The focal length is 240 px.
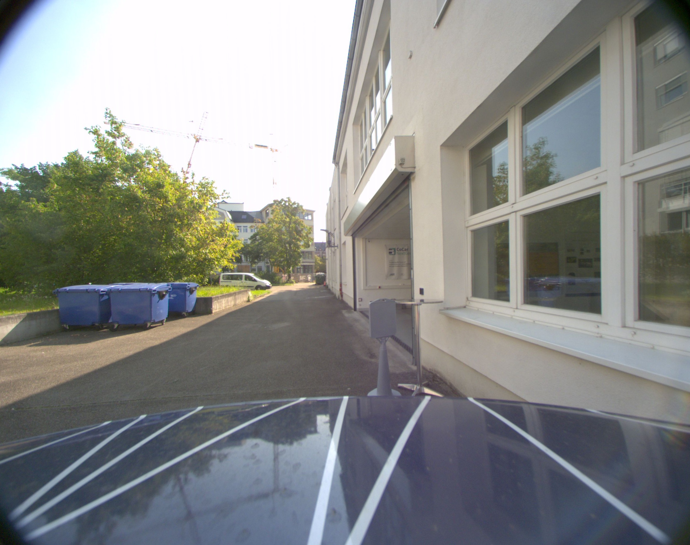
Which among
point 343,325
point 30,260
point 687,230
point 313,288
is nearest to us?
point 687,230

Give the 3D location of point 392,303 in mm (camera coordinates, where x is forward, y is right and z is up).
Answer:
(10174, 1924, -1188)

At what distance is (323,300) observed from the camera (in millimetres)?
16189

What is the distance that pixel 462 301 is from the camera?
10.2 ft

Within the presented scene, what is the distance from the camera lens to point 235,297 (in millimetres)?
12672

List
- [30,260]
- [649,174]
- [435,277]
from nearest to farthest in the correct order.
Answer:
[649,174] < [435,277] < [30,260]

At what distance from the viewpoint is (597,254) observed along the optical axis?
4289 mm

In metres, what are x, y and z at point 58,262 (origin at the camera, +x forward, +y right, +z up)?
(10.21, -12.11, 0.54)

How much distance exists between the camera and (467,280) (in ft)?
10.1

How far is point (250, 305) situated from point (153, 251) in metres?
5.47

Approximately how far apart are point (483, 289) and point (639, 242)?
174 cm

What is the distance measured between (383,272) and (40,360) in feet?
32.1

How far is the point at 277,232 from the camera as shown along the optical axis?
40.4 metres

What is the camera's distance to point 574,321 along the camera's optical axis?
4193 mm

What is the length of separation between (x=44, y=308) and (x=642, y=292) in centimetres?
1358

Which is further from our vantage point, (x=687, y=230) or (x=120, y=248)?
(x=120, y=248)

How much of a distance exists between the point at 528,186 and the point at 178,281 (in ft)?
49.5

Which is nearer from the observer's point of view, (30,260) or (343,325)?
(343,325)

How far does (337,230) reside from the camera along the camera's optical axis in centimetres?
1514

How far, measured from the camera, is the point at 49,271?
943cm

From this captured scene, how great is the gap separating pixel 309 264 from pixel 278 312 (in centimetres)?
6224

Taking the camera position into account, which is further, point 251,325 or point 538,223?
point 251,325

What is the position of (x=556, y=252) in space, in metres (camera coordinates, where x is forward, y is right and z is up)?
(4.15, 3.59, 0.39)
